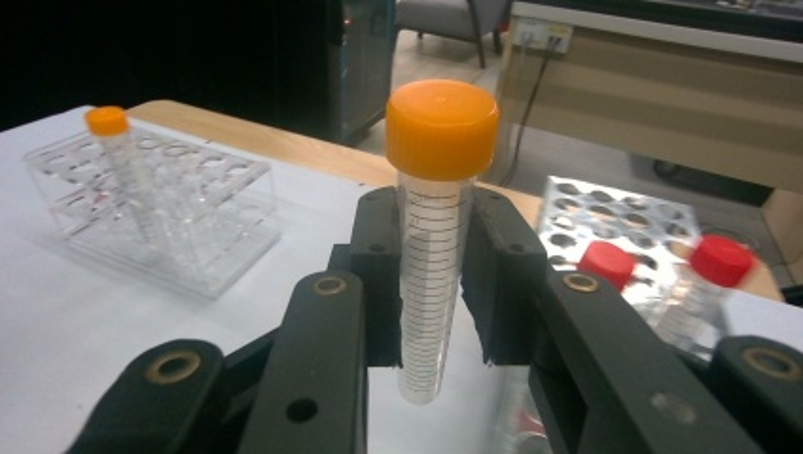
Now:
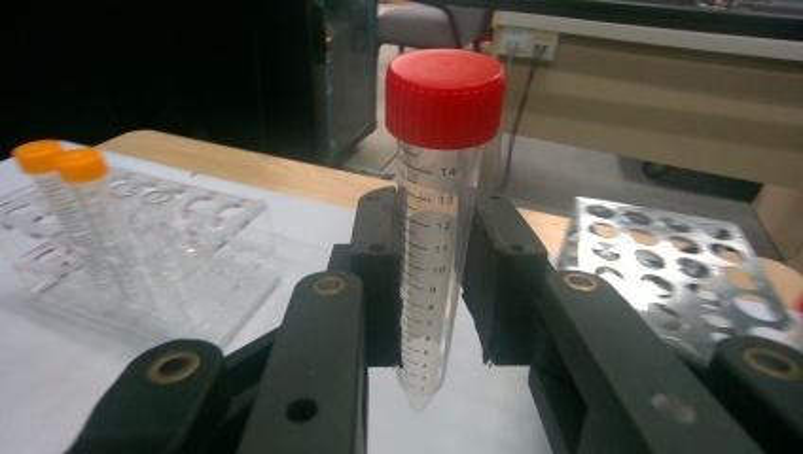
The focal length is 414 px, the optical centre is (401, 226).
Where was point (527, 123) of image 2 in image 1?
[537, 115]
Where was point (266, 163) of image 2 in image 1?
[275, 136]
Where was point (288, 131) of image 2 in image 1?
[302, 111]
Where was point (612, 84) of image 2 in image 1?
[624, 79]
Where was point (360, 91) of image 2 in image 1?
[375, 75]
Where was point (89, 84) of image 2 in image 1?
[113, 55]
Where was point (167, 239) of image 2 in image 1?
[182, 190]
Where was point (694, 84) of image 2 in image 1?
[706, 83]
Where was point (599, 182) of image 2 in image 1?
[608, 177]
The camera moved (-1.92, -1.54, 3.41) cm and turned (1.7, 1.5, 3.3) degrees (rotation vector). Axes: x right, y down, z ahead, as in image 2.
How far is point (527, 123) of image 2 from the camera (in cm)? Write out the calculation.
Match in image 1: (537, 115)
Lens distortion: small
Without the rotation = (537, 115) rotated by (-1.7, -1.5, -3.3) degrees = (518, 122)
Parallax in x = 518 − 527 = -9 px, too small to triangulate
Depth by eye ≈ 141.4 cm
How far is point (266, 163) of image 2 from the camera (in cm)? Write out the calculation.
Match in image 1: (275, 136)
Lens distortion: small
Without the rotation = (275, 136) rotated by (-1.7, -1.5, -3.3) degrees = (259, 156)
Parallax in x = 259 − 266 = -7 px, too small to triangulate
Depth by eye ≈ 51.2 cm
